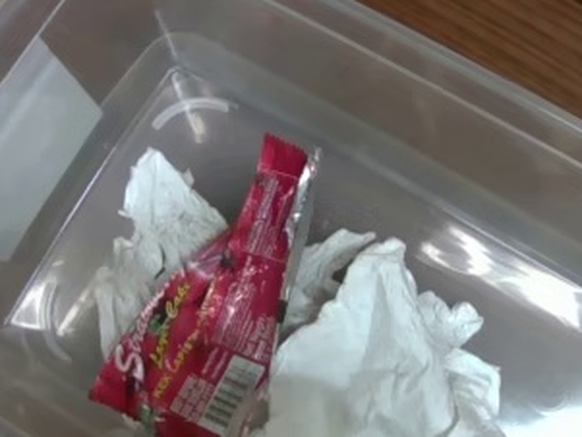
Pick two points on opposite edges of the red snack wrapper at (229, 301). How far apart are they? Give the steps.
Physical size ≈ 12.6 cm
Edge pixels: (153, 428), (311, 166)
Apparent size = sqrt((311 - 153)^2 + (428 - 166)^2) = 306 px
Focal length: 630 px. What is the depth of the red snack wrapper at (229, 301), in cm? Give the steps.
Depth = focal length * physical size / apparent size = 630 * 12.6 / 306 = 25.9 cm
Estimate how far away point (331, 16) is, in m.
0.220
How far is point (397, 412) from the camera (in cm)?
26.3
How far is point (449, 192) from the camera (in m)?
0.296
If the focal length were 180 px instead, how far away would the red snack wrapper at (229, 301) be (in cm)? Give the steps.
Depth = focal length * physical size / apparent size = 180 * 12.6 / 306 = 7.4 cm
